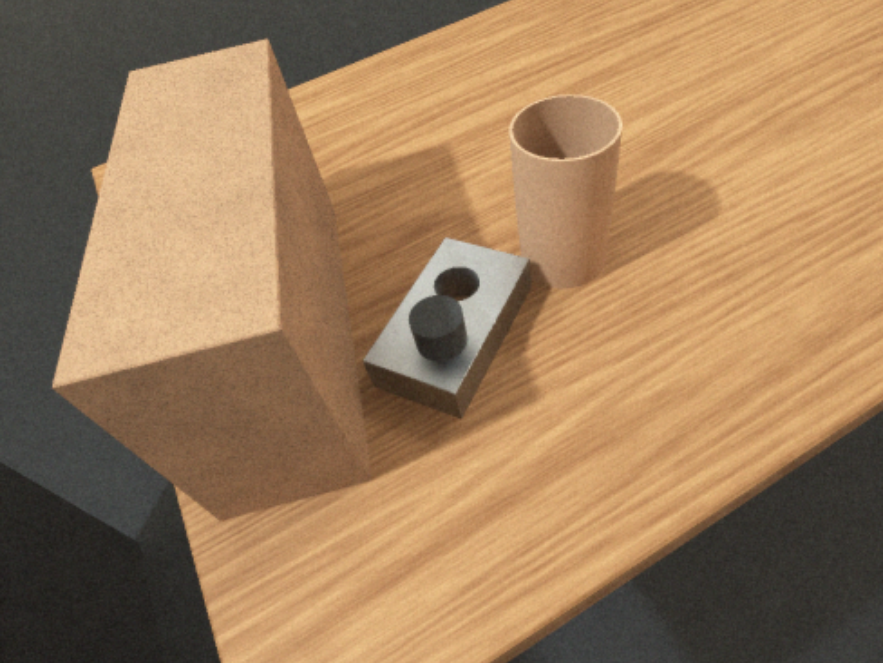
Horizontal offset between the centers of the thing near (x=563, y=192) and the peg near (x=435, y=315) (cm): 12
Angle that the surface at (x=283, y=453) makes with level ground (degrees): 90
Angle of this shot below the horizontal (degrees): 51
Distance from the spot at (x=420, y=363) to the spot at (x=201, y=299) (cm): 14
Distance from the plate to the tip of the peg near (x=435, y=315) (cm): 2
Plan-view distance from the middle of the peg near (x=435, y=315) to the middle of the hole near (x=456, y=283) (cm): 5
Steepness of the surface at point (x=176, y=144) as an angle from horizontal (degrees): 0
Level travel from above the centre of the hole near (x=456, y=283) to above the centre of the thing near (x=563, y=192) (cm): 9
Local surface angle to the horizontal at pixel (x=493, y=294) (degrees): 0
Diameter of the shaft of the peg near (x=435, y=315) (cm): 3
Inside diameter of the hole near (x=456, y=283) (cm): 3
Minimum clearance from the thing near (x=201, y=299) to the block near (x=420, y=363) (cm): 1
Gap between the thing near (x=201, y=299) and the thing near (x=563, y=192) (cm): 13
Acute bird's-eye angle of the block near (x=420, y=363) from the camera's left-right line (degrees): 63
